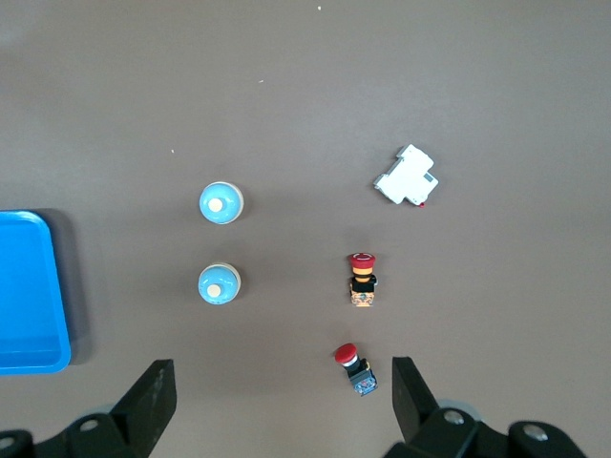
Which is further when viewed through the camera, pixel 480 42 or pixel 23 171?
pixel 23 171

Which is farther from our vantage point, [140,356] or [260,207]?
[140,356]

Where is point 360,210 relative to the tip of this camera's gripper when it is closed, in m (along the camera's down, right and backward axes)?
(-0.090, 0.090, -0.396)

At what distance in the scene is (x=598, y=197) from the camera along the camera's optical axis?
21.51 inches

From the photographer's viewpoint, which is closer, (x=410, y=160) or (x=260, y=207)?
(x=410, y=160)

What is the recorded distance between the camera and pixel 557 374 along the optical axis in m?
0.60

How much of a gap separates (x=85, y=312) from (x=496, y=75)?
28.74 inches

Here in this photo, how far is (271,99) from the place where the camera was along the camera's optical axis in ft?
1.75

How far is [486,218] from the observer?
556mm

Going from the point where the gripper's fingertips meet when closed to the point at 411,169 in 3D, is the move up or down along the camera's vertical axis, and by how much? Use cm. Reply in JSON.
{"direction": "up", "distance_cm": 14.5}

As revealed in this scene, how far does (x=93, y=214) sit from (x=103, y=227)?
0.03m

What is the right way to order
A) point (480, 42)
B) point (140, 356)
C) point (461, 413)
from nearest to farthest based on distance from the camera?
point (461, 413) → point (480, 42) → point (140, 356)

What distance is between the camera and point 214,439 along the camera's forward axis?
2.091 ft

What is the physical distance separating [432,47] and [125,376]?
2.320 ft

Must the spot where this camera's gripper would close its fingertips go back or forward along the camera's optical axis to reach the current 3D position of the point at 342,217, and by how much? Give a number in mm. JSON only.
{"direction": "forward", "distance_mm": 399}

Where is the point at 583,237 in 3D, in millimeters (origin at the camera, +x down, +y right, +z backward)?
(10, 421, -557)

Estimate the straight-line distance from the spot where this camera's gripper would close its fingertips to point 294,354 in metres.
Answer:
0.46

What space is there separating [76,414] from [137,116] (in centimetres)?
51.9

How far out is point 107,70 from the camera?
0.53 meters

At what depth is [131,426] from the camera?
4.48 inches

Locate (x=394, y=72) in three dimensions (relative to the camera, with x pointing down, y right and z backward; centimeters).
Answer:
(-22.4, 12.4, -52.3)

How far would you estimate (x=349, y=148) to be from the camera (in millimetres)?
544

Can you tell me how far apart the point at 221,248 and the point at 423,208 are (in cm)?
31.5

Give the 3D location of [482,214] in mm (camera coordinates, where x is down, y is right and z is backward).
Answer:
(-25, 264, -556)

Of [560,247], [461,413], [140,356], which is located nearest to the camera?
[461,413]

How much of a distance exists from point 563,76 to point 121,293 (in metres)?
0.74

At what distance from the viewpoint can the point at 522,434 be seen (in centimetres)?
9.5
